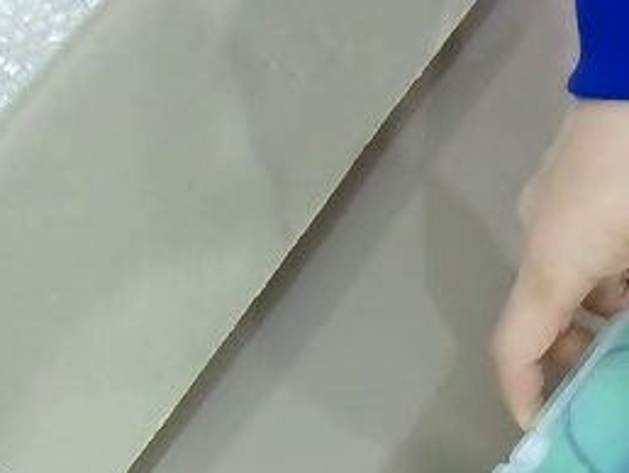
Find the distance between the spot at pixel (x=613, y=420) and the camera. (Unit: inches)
12.5 inches

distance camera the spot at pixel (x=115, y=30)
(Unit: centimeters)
32.8 centimeters

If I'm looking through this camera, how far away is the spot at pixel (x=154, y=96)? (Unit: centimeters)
33.8 centimeters

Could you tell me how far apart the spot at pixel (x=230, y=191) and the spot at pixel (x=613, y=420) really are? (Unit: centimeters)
17.6 centimeters

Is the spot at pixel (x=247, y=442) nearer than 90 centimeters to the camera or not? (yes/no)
yes

